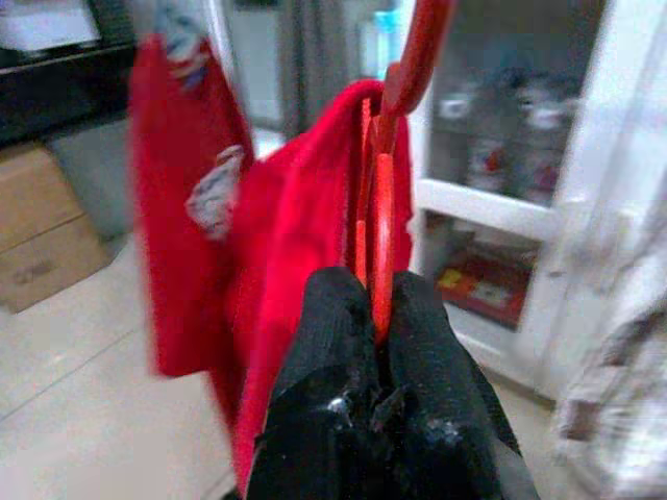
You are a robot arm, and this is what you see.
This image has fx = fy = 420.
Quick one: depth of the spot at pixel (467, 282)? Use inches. about 42 in
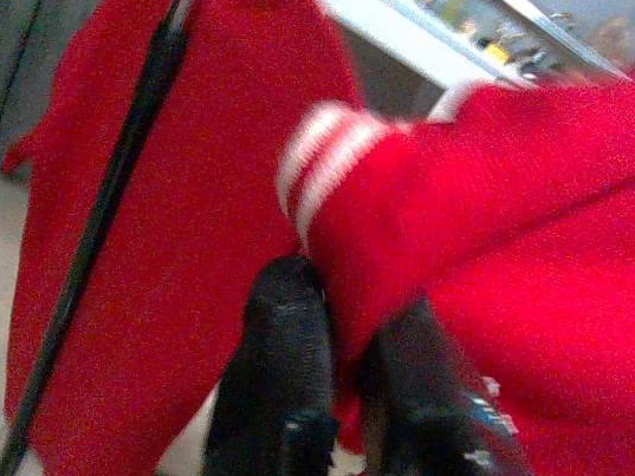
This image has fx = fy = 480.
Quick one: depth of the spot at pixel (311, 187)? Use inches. about 3 in
